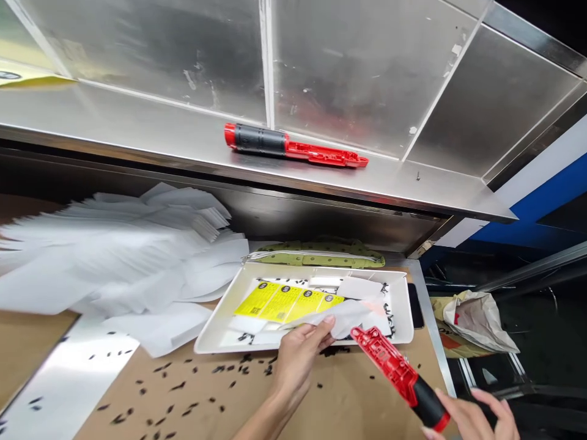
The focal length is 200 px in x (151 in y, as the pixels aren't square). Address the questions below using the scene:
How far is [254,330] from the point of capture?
482mm

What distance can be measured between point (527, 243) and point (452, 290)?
32.37 inches

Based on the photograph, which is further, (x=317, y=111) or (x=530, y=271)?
(x=530, y=271)

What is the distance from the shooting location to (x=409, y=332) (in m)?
0.368

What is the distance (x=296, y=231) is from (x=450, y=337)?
902mm

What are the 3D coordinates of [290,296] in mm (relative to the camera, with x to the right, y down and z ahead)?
(-4, 227, 505)

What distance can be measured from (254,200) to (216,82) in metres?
0.277

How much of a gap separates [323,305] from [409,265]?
0.309 m

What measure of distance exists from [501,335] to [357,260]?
2.759ft

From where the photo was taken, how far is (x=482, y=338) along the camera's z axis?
1.703 ft

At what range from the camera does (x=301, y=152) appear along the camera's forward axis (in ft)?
0.863

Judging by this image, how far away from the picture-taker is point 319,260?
0.474 meters

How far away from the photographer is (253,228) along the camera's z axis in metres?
0.643

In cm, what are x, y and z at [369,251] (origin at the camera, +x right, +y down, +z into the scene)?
(17.8, 10.9, 48.6)

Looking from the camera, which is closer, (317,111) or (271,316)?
(317,111)

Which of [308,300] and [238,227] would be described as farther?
[238,227]

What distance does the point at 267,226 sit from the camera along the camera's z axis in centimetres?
62.8

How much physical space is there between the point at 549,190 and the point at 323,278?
0.634 meters

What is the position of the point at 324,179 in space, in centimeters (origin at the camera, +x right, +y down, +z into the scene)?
(3.6, -6.8, 26.2)

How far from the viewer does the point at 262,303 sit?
0.506 m

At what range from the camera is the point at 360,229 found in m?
0.584
